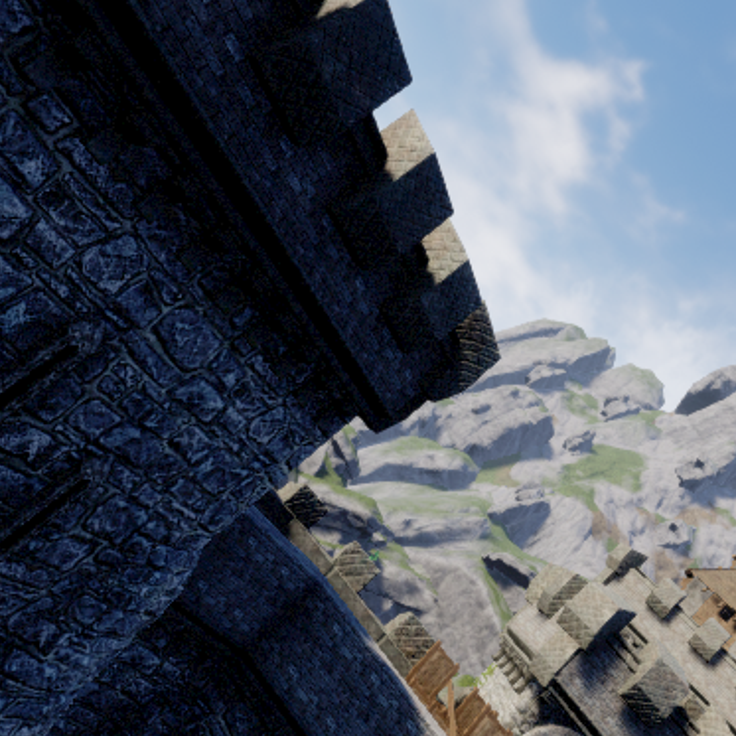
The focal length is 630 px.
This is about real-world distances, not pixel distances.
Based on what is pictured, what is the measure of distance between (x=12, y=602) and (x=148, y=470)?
9.73ft

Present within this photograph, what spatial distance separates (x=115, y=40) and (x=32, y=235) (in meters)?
2.62

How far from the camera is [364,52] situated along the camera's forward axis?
755 cm

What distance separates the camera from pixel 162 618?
16.7 metres

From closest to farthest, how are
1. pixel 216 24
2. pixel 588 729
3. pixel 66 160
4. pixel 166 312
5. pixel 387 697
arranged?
pixel 216 24, pixel 66 160, pixel 166 312, pixel 387 697, pixel 588 729

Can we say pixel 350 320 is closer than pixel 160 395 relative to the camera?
No

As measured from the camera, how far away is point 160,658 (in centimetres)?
1754

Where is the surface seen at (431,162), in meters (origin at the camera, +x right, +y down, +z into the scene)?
(0.98, -3.17, 9.27)

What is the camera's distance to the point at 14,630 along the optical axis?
11.7m

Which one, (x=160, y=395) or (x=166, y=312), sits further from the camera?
(x=160, y=395)

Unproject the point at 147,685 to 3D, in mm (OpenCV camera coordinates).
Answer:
(-5560, 7930, 17717)

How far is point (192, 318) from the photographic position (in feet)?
32.3

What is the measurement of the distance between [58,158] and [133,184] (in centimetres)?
91

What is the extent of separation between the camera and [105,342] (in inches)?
364

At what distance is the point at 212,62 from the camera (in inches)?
282

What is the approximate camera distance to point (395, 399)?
1334 cm

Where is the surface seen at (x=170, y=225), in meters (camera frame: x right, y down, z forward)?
(-2.68, -2.01, 8.70)

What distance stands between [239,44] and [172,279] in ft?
11.4

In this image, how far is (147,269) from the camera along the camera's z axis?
8.91 m

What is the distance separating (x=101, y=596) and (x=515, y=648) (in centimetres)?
1763

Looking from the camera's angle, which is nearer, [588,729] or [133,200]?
[133,200]

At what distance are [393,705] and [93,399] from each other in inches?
499

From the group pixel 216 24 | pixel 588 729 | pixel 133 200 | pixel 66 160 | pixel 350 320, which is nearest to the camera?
pixel 216 24
